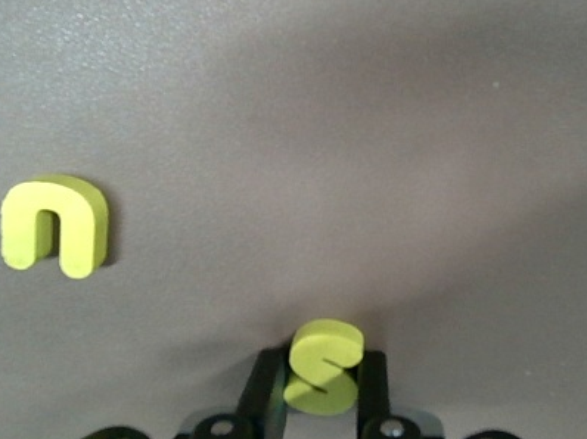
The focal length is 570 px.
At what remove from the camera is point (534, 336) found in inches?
5.92

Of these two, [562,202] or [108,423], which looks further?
[108,423]

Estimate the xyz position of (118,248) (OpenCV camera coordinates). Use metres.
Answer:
(-0.045, 0.007, 0.157)

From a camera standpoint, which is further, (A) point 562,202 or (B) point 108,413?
(B) point 108,413

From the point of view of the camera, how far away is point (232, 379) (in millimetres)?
165

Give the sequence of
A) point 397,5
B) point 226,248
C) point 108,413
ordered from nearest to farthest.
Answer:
point 397,5
point 226,248
point 108,413

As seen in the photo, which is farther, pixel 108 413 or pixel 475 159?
pixel 108 413

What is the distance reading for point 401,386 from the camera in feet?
0.524

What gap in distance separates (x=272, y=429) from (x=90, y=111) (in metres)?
0.090

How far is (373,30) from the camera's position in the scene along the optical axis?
131 mm

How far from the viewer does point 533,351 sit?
0.152m

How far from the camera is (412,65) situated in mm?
132

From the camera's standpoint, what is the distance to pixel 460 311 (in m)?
0.151

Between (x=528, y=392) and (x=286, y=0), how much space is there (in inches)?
4.83

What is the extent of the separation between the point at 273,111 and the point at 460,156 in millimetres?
48

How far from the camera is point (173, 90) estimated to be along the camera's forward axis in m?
0.142

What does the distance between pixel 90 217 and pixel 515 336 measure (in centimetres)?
11.4

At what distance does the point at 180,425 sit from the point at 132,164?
77mm

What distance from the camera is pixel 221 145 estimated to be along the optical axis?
0.145 meters

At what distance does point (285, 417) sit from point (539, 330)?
0.245 feet

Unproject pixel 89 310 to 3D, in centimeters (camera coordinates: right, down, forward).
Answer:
(-5.5, 2.4, 16.4)

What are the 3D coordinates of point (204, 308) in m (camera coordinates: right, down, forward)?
(-0.024, 0.024, 0.159)

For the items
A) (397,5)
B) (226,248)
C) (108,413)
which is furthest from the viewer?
(108,413)
